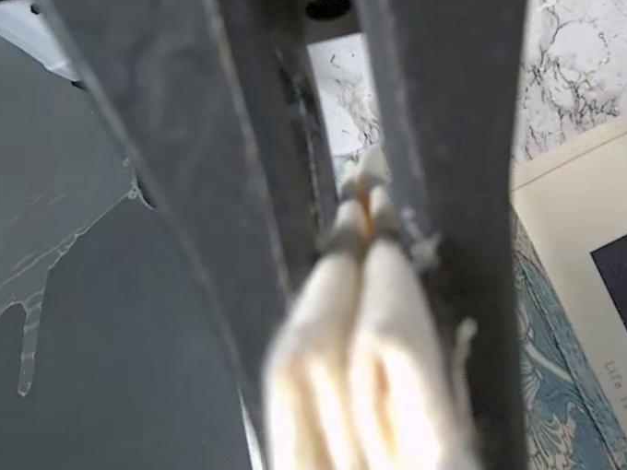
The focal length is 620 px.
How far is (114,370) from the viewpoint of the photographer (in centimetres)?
53.1

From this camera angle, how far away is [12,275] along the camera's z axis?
2.010 feet

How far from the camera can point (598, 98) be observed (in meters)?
0.390

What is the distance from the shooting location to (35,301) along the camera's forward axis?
0.590 meters

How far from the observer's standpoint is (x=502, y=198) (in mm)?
63

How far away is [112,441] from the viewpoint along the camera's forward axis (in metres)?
0.516

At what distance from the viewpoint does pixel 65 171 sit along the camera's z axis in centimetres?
61.2

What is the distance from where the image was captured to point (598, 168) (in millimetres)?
376
